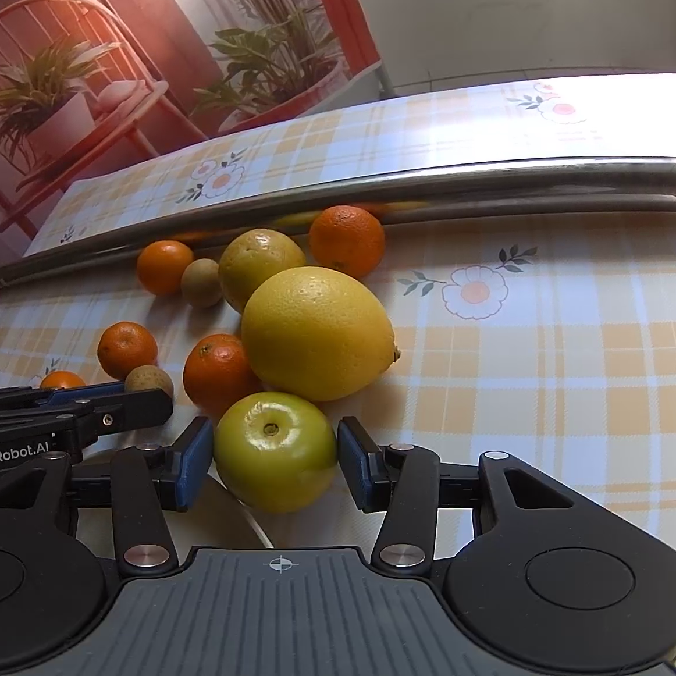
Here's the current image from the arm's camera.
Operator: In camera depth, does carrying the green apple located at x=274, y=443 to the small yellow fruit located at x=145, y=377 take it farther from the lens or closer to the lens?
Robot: Farther
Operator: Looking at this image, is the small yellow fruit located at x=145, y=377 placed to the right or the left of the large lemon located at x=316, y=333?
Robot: Left
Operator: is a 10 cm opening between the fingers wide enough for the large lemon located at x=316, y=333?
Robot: Yes
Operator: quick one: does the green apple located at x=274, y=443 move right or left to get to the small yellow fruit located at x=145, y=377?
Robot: Left
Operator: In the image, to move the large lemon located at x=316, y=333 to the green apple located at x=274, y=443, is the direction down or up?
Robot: Down
